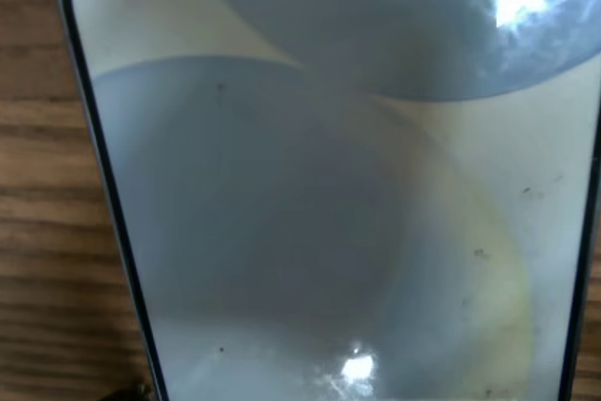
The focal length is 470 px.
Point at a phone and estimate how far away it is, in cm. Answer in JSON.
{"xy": [352, 138], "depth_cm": 7.6}
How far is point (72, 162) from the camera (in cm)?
8.0
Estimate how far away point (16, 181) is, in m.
0.08
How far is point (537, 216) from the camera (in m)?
0.08
